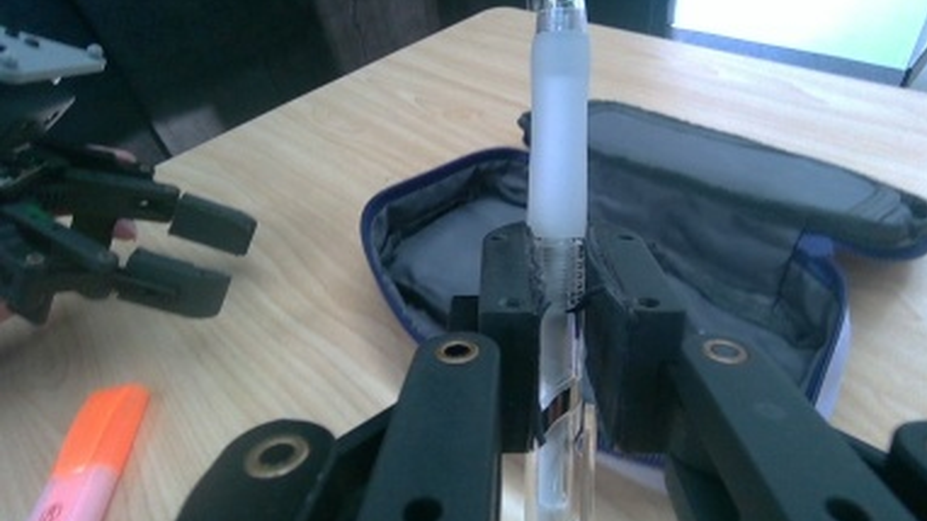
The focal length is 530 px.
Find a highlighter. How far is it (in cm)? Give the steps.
Position in the image: (86, 456)
Edge pixels: (61, 446), (121, 473)
Apparent size = √((121 − 61)² + (473 − 446)²) = 66 px
Physical size ≈ 2.7 cm
Distance = focal length × physical size ÷ apparent size = 530 × 2.7 ÷ 66 = 21.7 cm
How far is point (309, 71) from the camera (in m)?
1.193
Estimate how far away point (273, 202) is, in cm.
35.9
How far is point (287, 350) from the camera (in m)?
0.261
